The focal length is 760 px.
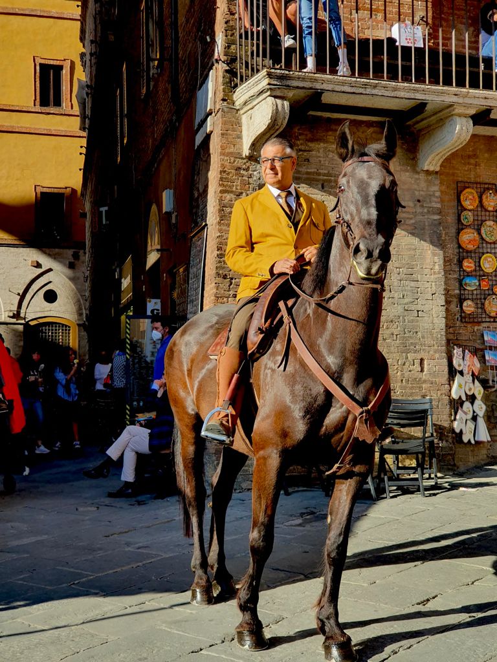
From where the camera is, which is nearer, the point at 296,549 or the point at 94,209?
the point at 296,549

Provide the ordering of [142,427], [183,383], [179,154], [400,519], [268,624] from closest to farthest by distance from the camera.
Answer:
1. [268,624]
2. [183,383]
3. [400,519]
4. [142,427]
5. [179,154]

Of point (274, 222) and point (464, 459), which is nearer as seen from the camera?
point (274, 222)

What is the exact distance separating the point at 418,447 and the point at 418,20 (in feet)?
20.7

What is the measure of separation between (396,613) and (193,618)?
4.07ft

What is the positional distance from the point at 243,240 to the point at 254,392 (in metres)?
1.08

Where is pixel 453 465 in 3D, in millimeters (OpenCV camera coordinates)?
(2838, 1864, 10516)

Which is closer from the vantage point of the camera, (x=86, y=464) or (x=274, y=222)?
(x=274, y=222)

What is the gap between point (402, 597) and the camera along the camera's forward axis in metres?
4.97

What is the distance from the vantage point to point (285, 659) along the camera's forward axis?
3988mm

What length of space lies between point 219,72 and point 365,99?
6.58 feet

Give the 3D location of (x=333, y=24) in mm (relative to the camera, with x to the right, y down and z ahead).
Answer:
(1124, -4056, 10055)

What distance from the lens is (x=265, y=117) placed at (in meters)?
9.36

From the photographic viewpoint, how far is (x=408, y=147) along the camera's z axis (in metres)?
10.7

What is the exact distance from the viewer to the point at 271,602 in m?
4.90

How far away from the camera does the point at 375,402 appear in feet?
13.6

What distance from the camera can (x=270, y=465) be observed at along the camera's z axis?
4.23m

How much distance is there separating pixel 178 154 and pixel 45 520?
7.04m

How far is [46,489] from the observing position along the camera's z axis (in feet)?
34.2

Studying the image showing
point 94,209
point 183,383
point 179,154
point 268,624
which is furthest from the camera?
point 94,209

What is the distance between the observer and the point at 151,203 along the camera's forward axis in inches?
628

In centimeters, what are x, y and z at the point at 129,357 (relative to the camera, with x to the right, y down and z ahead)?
(-197, 44, 1264)

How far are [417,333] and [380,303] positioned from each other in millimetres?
6643
